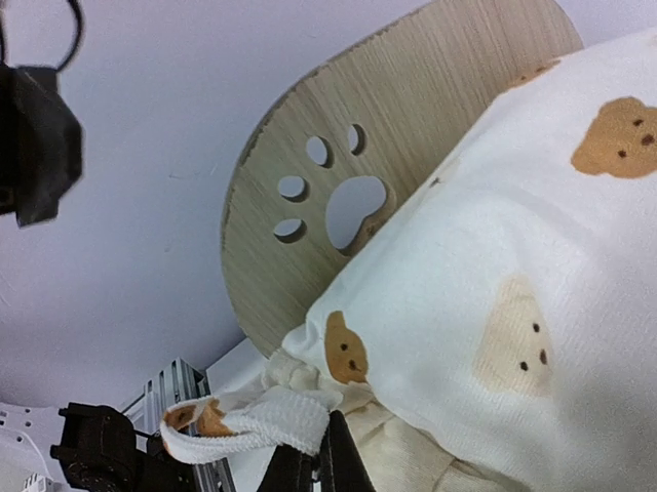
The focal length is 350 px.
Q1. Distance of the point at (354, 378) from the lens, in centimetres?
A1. Maybe 14.5 centimetres.

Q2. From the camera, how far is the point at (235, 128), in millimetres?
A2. That's 393 millimetres.

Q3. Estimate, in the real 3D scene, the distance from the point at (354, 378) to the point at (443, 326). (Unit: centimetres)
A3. They're about 5.5 centimetres apart.

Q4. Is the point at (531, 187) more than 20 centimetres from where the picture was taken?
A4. No.

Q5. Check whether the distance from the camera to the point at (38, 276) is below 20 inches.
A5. Yes.

